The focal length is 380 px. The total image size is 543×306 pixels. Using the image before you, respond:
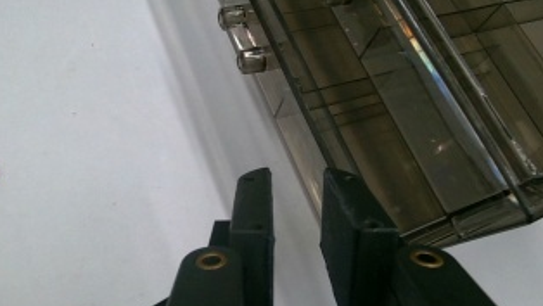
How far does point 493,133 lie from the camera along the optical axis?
0.11 m

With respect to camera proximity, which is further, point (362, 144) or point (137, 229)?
point (362, 144)

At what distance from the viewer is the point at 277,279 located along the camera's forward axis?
185 millimetres

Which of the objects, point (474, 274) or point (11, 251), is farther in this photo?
point (474, 274)

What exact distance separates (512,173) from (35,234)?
0.629 feet

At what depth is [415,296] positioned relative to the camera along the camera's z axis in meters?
0.06

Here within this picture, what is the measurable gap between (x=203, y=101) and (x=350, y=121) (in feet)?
0.28

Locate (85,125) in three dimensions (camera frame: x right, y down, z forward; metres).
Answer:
(-0.098, -0.014, 0.196)

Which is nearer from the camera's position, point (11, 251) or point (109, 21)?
point (11, 251)

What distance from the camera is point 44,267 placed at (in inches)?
6.47

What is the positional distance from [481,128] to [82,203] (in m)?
0.17

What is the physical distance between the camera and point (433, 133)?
13.4cm

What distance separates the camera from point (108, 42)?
0.22 meters

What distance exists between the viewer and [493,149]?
0.11 metres

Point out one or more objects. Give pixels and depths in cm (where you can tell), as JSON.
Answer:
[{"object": "white table", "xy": [57, 70], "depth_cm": 20.6}, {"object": "smoky clear drawer box", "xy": [438, 95]}]

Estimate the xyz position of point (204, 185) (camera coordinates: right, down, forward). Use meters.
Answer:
(-0.035, 0.017, 0.197)

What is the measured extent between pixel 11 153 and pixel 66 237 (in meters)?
0.05

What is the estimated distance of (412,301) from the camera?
62 mm
